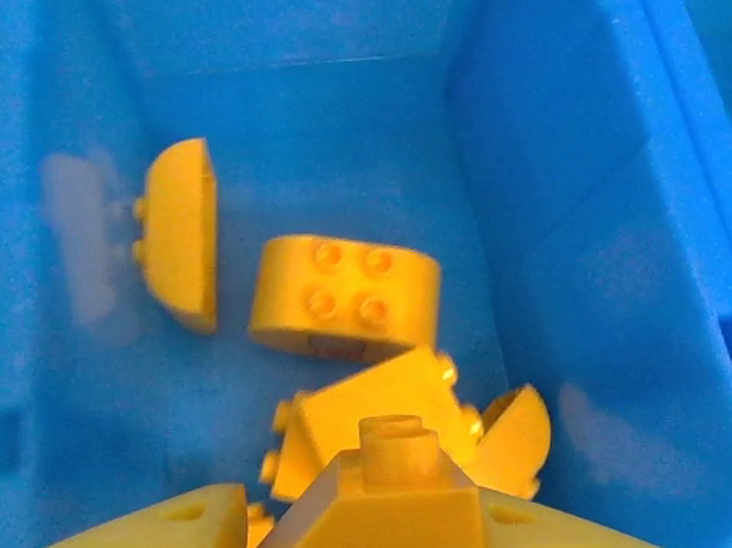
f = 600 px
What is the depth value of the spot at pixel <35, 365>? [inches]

4.2 in

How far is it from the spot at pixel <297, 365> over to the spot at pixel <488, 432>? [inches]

2.9 in

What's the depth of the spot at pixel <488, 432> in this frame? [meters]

0.187 m

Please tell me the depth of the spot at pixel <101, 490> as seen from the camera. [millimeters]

131 mm

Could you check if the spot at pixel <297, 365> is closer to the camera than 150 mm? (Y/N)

N

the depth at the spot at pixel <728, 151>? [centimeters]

13.7 cm

